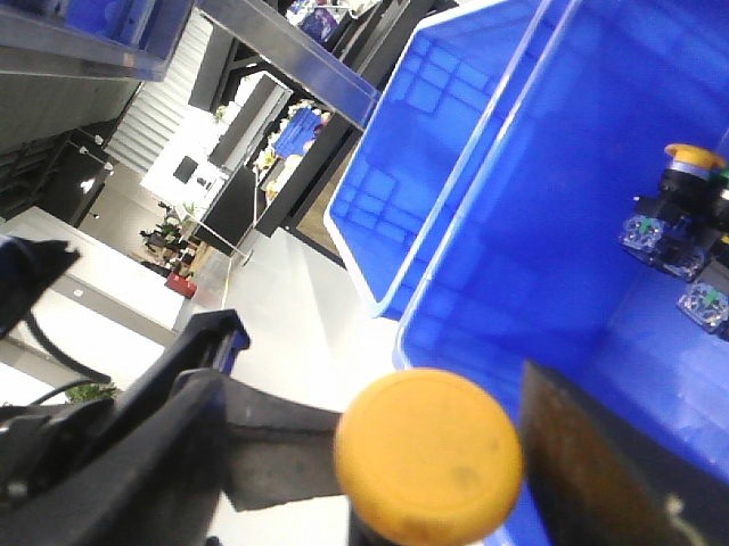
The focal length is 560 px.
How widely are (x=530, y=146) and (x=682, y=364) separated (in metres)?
0.183

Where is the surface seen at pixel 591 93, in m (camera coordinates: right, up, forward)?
(0.165, 0.119, 0.405)

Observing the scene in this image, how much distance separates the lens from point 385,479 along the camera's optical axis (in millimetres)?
106

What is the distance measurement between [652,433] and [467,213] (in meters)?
0.197

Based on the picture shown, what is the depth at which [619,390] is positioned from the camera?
42.6cm

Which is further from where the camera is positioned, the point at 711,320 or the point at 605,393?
the point at 605,393

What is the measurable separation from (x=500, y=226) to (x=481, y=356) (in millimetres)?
106

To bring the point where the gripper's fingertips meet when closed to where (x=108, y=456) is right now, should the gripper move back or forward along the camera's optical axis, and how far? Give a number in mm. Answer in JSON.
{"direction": "back", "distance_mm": 32}

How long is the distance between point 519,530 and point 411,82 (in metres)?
0.707

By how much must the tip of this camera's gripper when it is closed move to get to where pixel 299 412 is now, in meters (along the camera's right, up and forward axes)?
(-0.021, -0.011, 0.042)

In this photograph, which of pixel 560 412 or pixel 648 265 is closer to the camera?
pixel 560 412

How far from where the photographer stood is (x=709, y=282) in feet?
1.174

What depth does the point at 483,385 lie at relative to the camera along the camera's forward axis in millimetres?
433

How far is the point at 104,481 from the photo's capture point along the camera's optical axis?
7.7cm

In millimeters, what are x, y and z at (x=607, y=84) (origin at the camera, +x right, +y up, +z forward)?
(177, 125, 405)

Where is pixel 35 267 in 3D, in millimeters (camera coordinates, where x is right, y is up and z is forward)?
(-95, -2, 166)

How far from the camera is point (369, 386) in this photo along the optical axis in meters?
0.122

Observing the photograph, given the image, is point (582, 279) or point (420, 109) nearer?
point (582, 279)

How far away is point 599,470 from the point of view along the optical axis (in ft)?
0.269

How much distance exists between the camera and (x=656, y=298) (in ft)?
1.397

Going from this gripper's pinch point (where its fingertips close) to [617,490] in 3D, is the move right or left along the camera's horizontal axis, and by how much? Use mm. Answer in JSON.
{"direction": "right", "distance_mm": 32}

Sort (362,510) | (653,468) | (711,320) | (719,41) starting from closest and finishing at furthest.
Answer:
(653,468) < (362,510) < (711,320) < (719,41)

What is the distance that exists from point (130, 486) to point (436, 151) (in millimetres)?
844

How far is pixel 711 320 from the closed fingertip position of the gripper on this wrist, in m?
0.317

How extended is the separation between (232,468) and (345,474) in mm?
56

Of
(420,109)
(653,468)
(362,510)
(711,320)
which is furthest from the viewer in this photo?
(420,109)

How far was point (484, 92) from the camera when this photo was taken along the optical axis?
86.6cm
